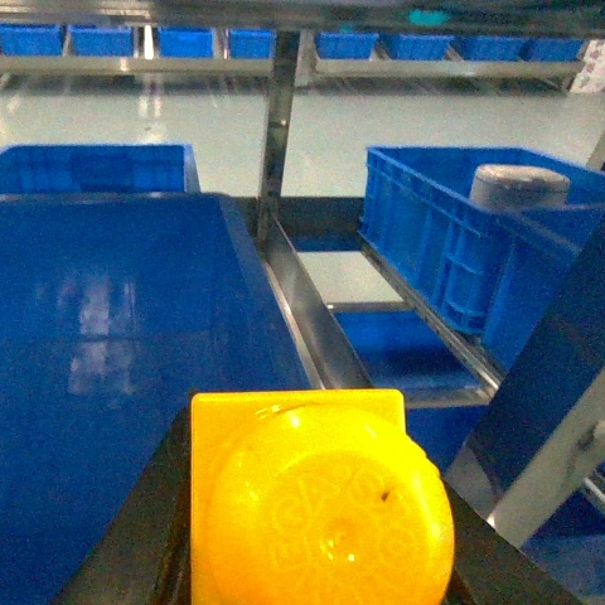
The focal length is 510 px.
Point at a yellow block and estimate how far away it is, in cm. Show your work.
Pixel: (320, 503)
Edges: (192, 497), (448, 497)
Apparent span = 448 − 192 = 256 px
Actual span ≈ 3.3 cm
Depth = focal length × actual span ÷ apparent span = 510 × 3.3 ÷ 256 = 6.6 cm
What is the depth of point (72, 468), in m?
0.443
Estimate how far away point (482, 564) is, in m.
0.062
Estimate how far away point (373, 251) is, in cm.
97.2
